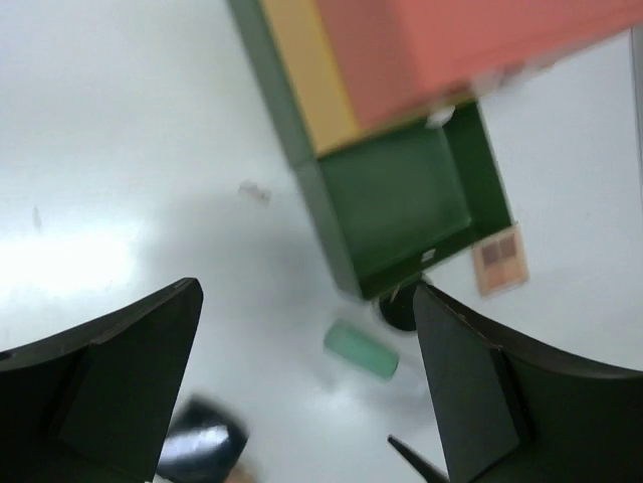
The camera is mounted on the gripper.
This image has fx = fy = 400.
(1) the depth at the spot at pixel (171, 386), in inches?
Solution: 4.8in.
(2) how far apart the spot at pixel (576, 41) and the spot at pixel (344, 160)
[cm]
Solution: 22.0cm.
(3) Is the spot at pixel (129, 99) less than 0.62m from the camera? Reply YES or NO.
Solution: YES.
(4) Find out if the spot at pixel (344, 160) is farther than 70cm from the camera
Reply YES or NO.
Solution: NO.
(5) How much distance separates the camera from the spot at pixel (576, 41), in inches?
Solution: 8.0in.
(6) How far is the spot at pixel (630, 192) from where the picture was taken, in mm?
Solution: 549mm.
